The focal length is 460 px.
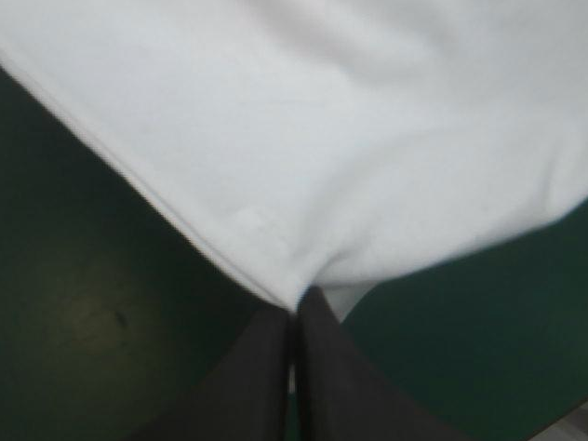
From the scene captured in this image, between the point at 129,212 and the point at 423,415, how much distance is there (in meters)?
0.173

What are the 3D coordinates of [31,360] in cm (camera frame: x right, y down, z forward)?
(-12.2, 6.5, 21.8)

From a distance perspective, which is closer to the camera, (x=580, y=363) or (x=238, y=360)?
(x=238, y=360)

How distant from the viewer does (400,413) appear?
0.067 metres

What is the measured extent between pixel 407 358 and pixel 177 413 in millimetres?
188

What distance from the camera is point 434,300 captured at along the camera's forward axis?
0.233 m

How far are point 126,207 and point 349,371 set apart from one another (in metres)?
0.158

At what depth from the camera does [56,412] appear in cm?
22.0

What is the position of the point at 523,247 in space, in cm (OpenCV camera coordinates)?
(11.5, 1.4, 23.4)

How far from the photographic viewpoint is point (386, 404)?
6.9cm

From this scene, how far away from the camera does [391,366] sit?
0.235m

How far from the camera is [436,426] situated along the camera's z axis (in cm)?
6.3

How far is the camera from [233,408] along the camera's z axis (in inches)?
2.67

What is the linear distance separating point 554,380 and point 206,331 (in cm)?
18.1

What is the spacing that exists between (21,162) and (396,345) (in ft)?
0.634

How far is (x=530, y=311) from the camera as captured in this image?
24.0 cm

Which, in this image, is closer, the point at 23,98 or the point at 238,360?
the point at 238,360

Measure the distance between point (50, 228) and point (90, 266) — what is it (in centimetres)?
2.4

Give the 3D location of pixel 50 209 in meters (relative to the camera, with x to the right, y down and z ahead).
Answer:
(-0.108, -0.005, 0.206)

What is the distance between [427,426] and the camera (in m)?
0.063

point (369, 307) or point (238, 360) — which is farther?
point (369, 307)
